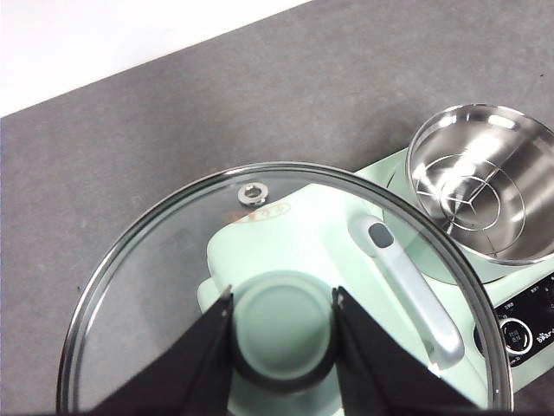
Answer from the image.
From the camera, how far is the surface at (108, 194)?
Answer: Approximately 19.2 in.
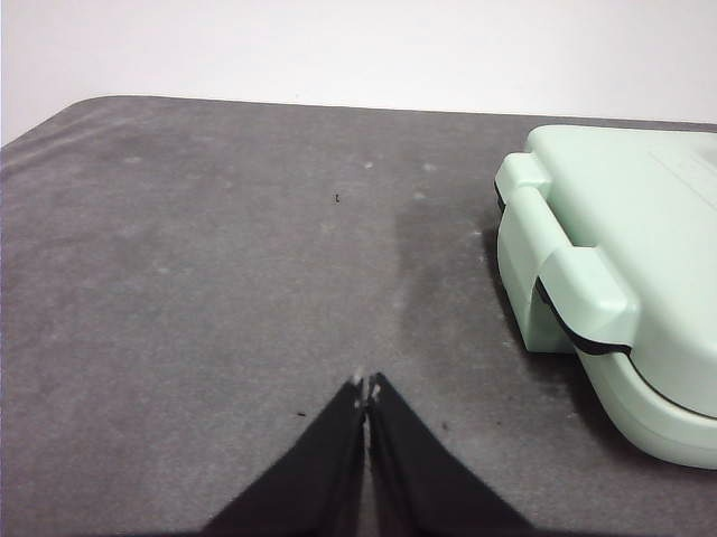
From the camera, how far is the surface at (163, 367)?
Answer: Approximately 11.0 in.
